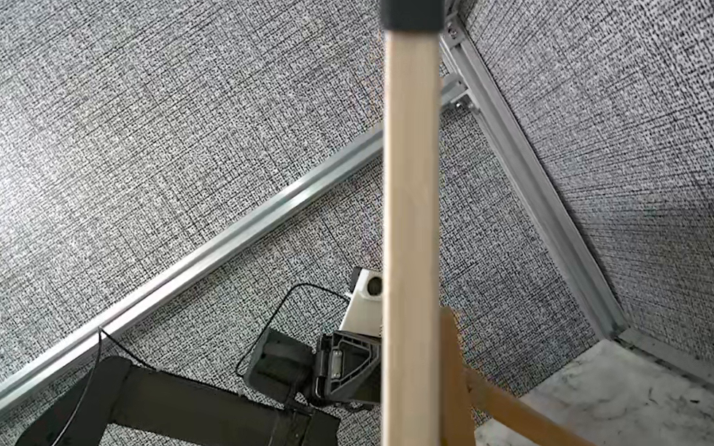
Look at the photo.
<question>From the viewpoint of this shot, is the surface at <195, 245> under 110 centimetres away? Return a boolean.</question>
<answer>True</answer>
<question>What's the 3D distance the surface at <195, 245> to the surface at <270, 366> in centimeters? Roughly is fine. Don't use digits.</question>
<answer>Twenty-four centimetres</answer>
<question>Give the 3D distance separating the surface at <590, 15> and the surface at <504, 184>. Give it in centimeters. Roughly is fine. Don't use digits.</question>
<answer>Twenty-nine centimetres</answer>
<question>For this photo, is the surface at <590, 15> or the surface at <471, 114> closer to the camera?</question>
<answer>The surface at <590, 15></answer>
<question>Can you tell if the surface at <92, 98> is closer to the camera than the surface at <270, 366>? Return a boolean.</question>
<answer>False</answer>
